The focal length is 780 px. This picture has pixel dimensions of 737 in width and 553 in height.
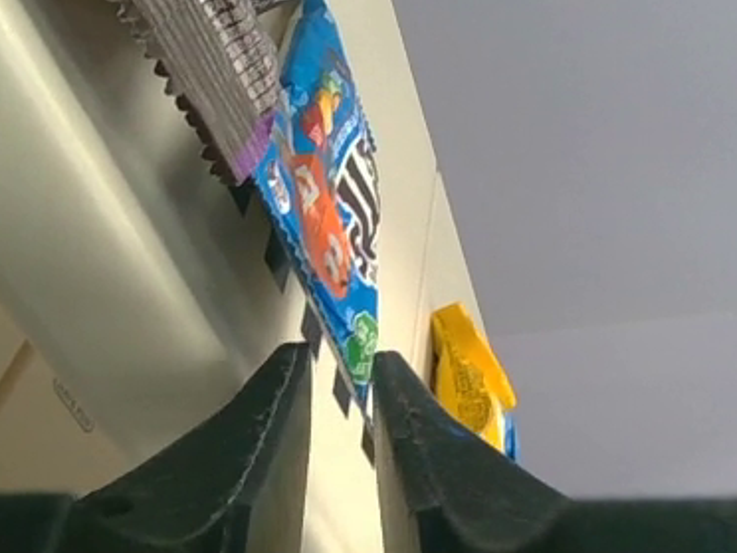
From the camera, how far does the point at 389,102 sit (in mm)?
309

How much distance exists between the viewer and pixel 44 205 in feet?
0.36

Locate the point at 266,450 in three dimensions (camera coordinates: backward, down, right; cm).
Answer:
(-9.3, 2.1, -1.2)

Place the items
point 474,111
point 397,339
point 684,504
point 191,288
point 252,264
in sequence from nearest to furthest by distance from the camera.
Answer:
point 684,504
point 191,288
point 252,264
point 397,339
point 474,111

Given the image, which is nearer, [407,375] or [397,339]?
[407,375]

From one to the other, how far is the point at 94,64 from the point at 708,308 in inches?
29.96

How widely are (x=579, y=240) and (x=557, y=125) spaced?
14.0 cm

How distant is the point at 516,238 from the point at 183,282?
605 mm

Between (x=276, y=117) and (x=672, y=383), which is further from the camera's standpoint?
(x=672, y=383)

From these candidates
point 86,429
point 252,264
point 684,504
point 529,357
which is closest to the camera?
point 684,504

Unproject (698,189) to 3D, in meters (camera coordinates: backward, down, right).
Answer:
(-0.651, -0.073, 0.274)

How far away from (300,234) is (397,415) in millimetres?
50

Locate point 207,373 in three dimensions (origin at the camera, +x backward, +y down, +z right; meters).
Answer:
(-0.140, 0.018, -0.029)

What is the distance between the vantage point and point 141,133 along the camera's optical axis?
5.14 inches

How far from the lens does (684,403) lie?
75.5 centimetres

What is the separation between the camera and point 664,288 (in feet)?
2.48

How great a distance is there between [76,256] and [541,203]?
59.6 centimetres

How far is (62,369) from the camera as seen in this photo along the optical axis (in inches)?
5.09

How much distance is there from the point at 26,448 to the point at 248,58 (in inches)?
12.27

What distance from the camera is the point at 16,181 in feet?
0.35

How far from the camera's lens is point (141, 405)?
137 mm

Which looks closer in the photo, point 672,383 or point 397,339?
point 397,339

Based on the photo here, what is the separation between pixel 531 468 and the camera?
2.533 ft
